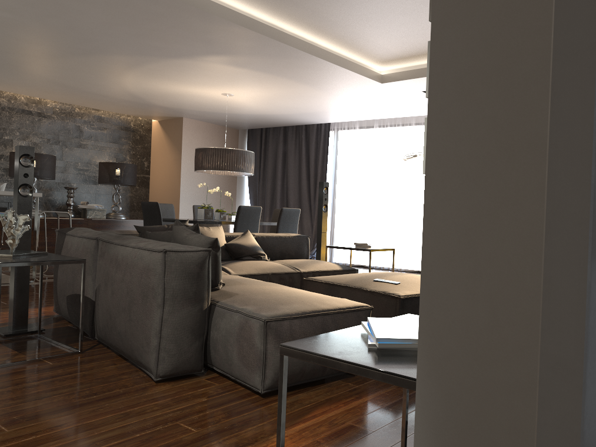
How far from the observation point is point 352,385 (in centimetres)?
270

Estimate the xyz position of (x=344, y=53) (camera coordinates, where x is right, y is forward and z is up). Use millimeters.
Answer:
(517, 5686, 1884)

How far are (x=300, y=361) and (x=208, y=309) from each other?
0.61 m

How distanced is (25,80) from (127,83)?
1389 millimetres

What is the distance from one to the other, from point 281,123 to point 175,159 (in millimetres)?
1980

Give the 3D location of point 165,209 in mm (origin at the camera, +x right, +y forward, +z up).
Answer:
(-1896, 7705, 209)

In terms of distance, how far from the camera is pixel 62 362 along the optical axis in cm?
307

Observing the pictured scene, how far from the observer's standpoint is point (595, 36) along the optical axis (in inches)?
12.2

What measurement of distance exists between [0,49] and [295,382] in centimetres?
521

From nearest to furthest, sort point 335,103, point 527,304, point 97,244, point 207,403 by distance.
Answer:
point 527,304, point 207,403, point 97,244, point 335,103

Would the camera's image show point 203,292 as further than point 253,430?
Yes

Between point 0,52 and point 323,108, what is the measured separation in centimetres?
403

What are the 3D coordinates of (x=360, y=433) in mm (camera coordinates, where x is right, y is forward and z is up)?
(254, 2102, -855)

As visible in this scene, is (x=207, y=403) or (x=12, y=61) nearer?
(x=207, y=403)

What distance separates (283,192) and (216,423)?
7872 millimetres

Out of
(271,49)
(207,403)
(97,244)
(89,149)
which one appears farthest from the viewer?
(89,149)

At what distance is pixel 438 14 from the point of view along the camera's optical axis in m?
0.75

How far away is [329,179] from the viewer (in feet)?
31.3

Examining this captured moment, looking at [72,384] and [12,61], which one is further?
[12,61]

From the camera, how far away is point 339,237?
30.5 feet

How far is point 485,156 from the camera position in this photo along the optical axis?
2.24 ft

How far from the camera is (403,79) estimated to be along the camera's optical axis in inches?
233

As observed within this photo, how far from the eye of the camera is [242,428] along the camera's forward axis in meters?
2.15
